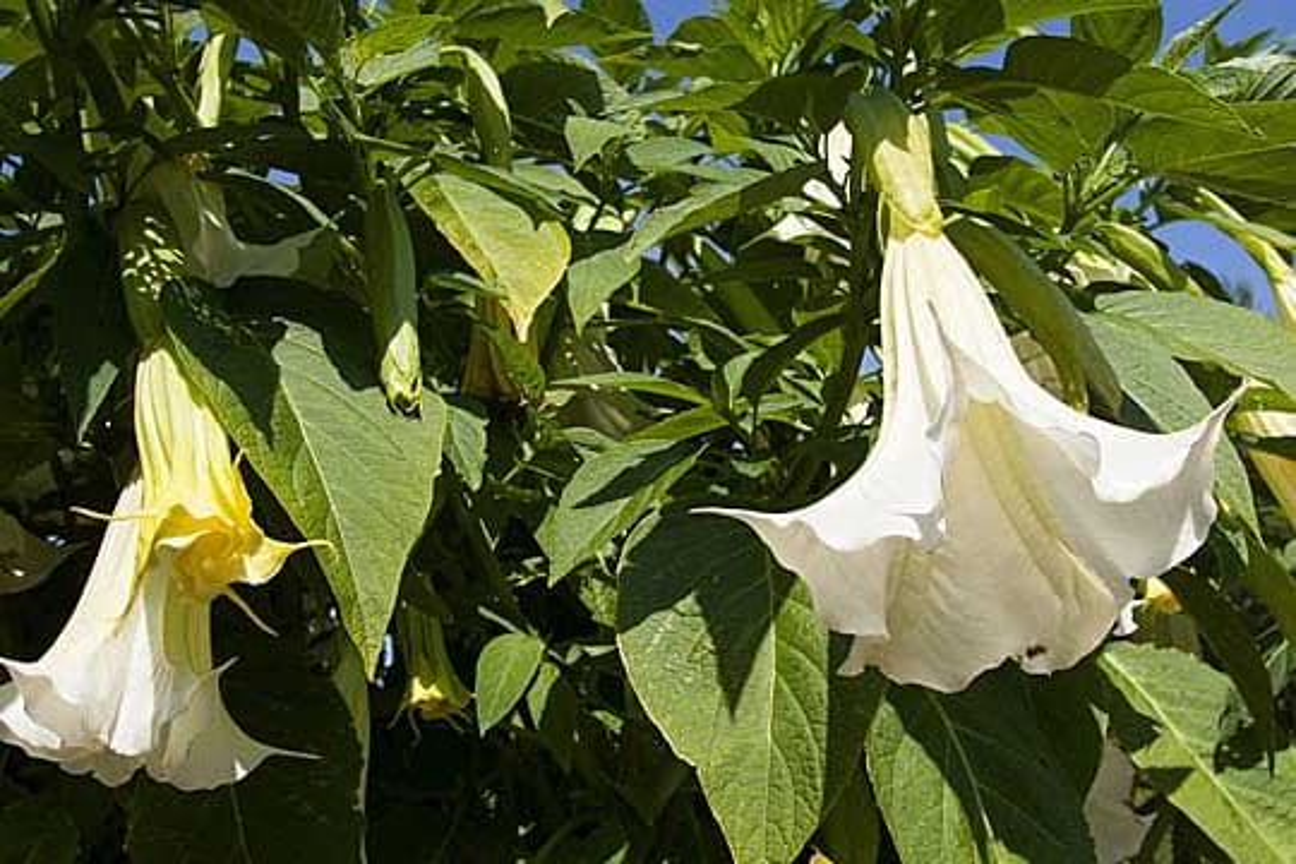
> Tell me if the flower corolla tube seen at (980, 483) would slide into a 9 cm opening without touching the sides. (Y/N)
N.
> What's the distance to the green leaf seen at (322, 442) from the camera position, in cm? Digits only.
124.1
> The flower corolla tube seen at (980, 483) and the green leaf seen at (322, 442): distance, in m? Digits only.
0.302
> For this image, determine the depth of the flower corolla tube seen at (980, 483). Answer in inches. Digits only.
46.3
